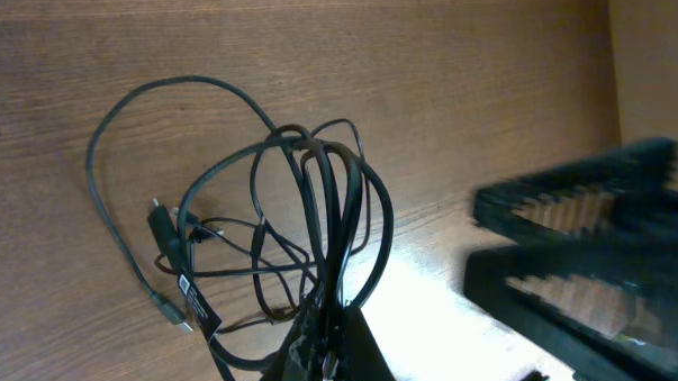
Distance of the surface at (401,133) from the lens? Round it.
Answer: 45 cm
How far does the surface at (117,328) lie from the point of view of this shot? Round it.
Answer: 31 cm
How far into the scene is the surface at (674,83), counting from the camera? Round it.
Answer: 63 cm
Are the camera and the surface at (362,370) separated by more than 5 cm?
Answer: Yep
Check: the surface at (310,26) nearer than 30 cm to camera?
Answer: Nope
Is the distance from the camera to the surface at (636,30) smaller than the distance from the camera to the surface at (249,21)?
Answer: Nope
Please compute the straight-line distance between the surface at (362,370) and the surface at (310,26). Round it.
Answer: 39 cm
